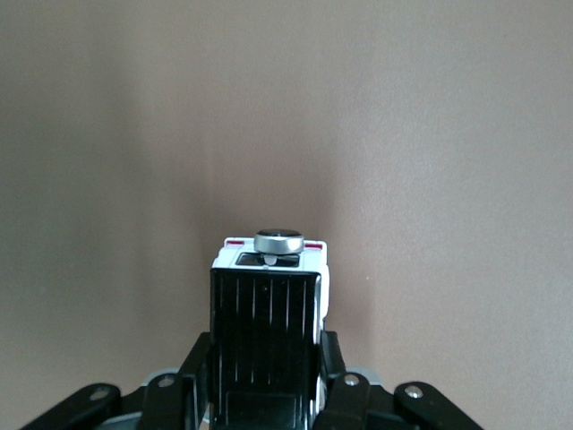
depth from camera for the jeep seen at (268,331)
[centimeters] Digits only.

12.8

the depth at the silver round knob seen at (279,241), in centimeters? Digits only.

13.3

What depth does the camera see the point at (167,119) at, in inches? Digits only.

7.2

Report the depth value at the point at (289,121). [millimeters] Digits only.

177

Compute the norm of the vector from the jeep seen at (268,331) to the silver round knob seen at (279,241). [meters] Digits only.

0.034

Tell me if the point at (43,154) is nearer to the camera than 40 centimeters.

yes

